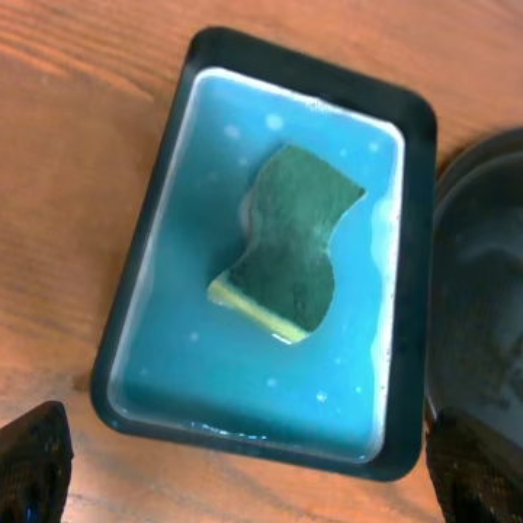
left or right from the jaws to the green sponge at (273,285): right
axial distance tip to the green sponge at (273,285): 177 mm
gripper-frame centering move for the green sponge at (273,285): 15 mm right; 65 mm down
